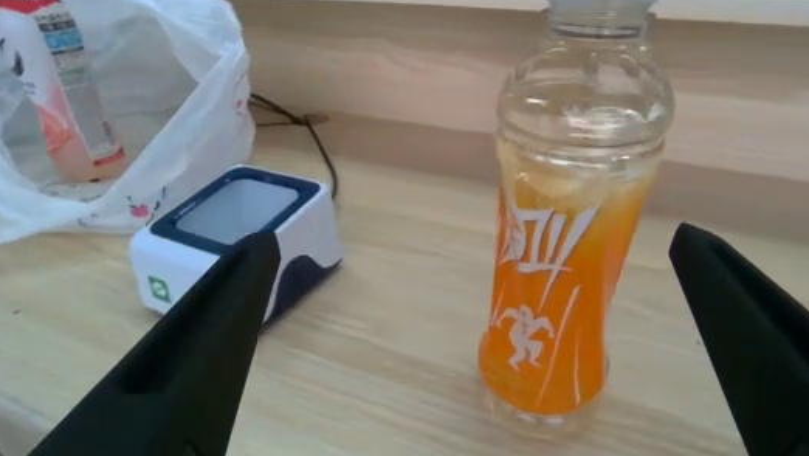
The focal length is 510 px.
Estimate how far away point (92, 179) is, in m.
0.534
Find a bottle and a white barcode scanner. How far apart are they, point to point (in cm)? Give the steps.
Bottle: pixel (586, 100), depth ≈ 17.5 cm
White barcode scanner: pixel (254, 200), depth ≈ 36.2 cm
Offset in the image plane ≈ 18.2 cm
Depth offset = 36.2 - 17.5 = 18.7 cm
Distance = sqrt(offset in the image plane^2 + depth offset^2) = sqrt(18.2^2 + 18.7^2) = 26.1 cm
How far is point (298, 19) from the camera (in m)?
0.652
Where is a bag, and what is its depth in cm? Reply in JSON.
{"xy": [161, 38], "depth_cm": 55.3}
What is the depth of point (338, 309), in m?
0.366
